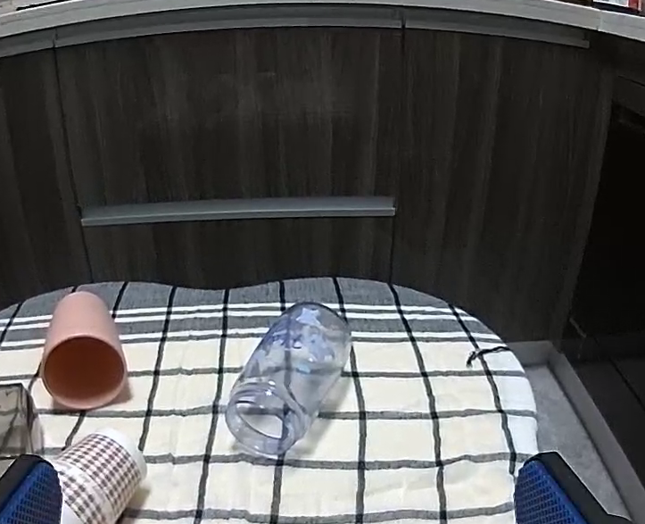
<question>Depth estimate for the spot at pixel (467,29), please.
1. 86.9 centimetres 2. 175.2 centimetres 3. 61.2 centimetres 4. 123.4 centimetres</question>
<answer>1</answer>
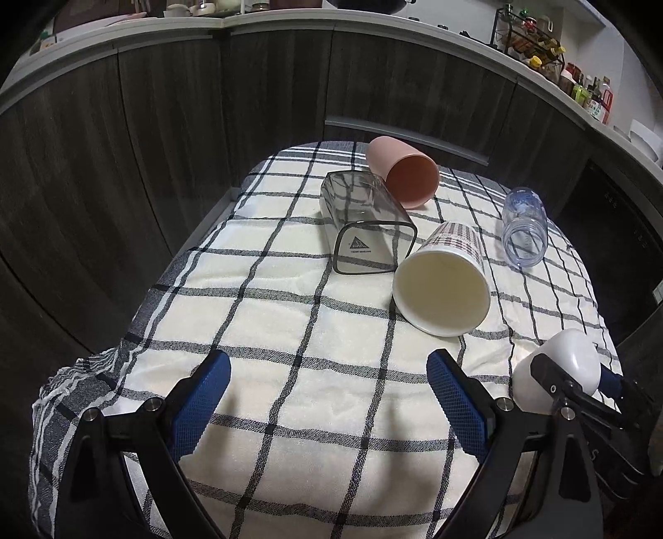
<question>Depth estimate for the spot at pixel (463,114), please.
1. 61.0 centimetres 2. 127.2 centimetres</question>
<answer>1</answer>
